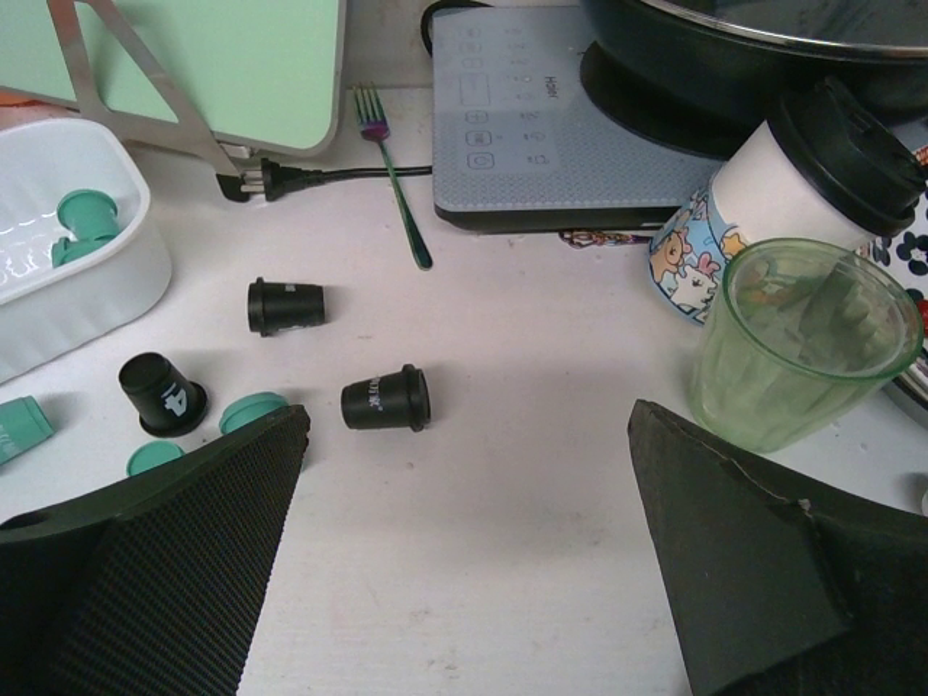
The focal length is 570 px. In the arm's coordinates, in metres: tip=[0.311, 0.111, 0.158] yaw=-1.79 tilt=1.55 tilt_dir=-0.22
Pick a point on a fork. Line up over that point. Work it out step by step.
Fork: pixel (371, 119)
Spot straight below the gripper: (469, 589)
Gap right in the picture: about -0.083 m
Gap up in the picture: about 0.375 m
Picture right, in the arm's axes = (cos(yaw), sin(yaw)) = (cos(-1.79), sin(-1.79)) = (-0.217, -0.976)
Picture up, in the arm's axes = (-sin(yaw), cos(yaw)) = (0.976, -0.217)
Move = gap right * picture right + gap up * picture up = -0.083 * (-0.217, -0.976) + 0.375 * (0.976, -0.217) = (0.384, 0.000) m
New position = tip + move = (0.311, 0.111) + (0.384, 0.000) = (0.695, 0.111) m
Distance to move = sqrt(0.384^2 + 0.000^2) = 0.384 m
Lined up before moving (within 0.02 m)? 0.384 >= 0.02, so no
